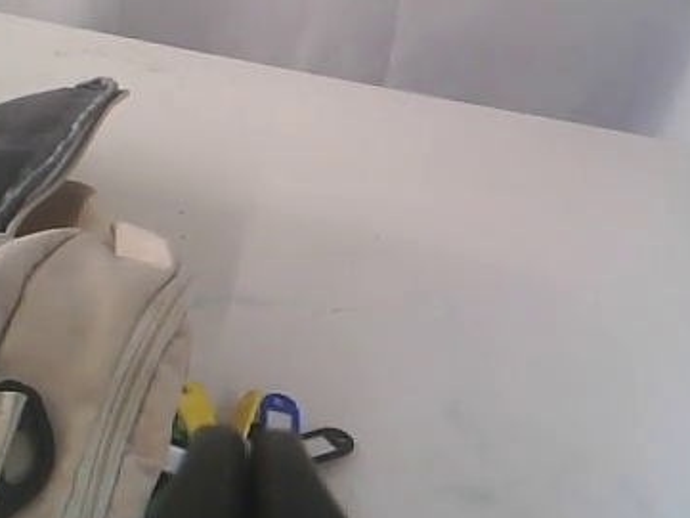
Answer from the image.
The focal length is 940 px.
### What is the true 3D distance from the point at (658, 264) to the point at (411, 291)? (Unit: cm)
17.0 cm

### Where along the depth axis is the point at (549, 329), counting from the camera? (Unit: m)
0.583 m

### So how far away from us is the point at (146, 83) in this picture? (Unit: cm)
69.7 cm

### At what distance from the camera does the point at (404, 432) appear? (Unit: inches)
20.2 in

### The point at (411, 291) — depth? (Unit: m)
0.587 m

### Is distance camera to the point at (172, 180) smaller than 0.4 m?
no

